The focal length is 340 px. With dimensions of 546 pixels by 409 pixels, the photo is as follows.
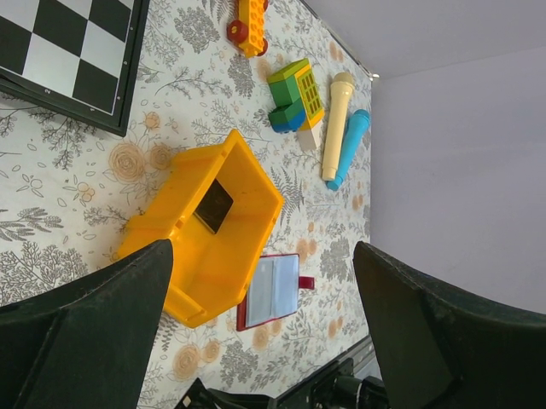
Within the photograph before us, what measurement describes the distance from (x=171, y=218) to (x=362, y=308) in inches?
27.65

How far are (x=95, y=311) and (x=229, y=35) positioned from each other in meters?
0.453

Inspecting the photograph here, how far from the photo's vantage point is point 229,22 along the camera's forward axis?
0.458 metres

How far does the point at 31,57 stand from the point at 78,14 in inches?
2.30

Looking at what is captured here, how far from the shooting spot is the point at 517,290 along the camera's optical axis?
2.483ft

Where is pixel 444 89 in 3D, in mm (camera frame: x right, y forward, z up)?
(476, 889, 316)

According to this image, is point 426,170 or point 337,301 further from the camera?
point 426,170

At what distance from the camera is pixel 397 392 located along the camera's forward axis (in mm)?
101

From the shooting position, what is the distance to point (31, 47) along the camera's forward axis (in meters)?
0.246

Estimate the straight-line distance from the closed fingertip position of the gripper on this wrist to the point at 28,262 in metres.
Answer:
0.220

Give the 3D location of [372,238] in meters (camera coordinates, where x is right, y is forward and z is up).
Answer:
(0.298, 0.942, -0.087)

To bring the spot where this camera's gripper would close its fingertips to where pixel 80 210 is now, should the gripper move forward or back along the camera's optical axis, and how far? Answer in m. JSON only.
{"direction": "forward", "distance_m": 0.146}

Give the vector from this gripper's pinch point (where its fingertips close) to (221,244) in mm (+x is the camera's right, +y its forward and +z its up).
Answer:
(-53, 259, -28)

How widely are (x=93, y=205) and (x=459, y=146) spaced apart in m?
0.868

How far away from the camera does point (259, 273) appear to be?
0.494 m

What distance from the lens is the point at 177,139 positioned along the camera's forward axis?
0.384 m

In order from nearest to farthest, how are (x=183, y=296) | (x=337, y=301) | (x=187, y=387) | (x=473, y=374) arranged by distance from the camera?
(x=473, y=374) → (x=183, y=296) → (x=187, y=387) → (x=337, y=301)

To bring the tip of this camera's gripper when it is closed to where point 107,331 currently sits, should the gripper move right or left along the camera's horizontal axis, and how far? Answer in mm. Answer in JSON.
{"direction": "left", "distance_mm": 41}

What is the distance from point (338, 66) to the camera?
0.758 m

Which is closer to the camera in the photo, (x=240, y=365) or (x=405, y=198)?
(x=240, y=365)

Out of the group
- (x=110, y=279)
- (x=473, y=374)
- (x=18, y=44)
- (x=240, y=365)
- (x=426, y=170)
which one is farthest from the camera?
(x=426, y=170)

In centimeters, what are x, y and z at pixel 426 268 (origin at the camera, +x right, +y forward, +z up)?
(42.0, 87.2, -16.2)

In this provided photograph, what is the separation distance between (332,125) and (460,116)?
0.414 meters

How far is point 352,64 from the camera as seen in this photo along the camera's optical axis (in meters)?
0.829

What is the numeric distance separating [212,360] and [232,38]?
429mm

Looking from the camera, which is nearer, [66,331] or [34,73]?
[66,331]

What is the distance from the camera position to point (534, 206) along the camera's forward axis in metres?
0.754
